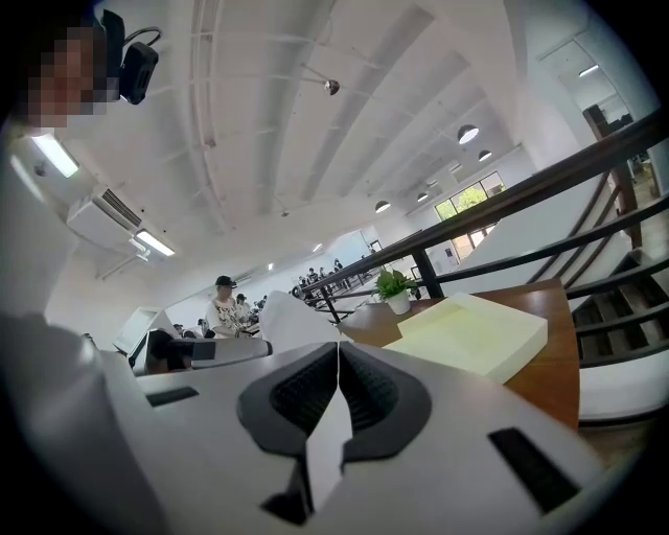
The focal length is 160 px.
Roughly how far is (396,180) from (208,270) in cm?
671.2

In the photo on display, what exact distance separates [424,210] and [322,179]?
4459mm

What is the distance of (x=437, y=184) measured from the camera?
494.2 centimetres

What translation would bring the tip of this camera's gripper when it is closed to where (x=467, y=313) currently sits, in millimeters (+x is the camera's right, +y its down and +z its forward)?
(393, 87, 277)

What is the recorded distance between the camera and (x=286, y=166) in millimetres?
3081

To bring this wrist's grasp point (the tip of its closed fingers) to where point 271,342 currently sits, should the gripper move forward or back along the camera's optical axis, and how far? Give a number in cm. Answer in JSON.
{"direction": "forward", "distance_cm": 4.5}

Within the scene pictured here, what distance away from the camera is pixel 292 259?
5.040m

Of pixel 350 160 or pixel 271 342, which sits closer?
pixel 271 342

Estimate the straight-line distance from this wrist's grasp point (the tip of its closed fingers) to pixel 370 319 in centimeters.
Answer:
73.9

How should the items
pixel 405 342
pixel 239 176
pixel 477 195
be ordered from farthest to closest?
pixel 477 195 → pixel 239 176 → pixel 405 342

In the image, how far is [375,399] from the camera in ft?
0.214

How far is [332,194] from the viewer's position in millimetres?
4921

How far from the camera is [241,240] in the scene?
13.362ft

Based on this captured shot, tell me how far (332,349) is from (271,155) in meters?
3.659

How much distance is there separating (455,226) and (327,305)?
5.914 feet

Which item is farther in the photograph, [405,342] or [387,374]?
[405,342]

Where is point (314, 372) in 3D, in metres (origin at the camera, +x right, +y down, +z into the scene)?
(-0.013, 0.059, 0.079)

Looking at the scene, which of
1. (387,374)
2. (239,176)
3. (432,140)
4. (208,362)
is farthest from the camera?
(432,140)

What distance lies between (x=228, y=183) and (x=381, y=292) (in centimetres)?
363.0

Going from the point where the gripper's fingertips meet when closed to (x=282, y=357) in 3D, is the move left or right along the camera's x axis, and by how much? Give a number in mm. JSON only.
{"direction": "left", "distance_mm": 24}

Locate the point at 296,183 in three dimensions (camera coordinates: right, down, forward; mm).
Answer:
(-1064, -2156, 3744)

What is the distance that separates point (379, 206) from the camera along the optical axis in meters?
4.675

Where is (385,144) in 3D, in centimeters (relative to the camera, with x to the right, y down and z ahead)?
(121.6, -313.9, 339.0)

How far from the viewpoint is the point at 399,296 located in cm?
64.4

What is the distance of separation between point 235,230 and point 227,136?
2704 mm

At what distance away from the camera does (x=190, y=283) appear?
3.522 metres
